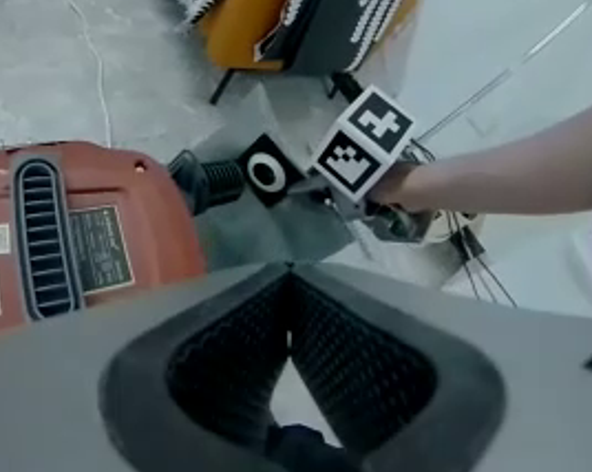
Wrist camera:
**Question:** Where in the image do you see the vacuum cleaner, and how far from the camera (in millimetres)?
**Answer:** x=20, y=259, 163 mm

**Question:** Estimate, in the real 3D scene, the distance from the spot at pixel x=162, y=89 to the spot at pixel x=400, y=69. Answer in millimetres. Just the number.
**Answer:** 864

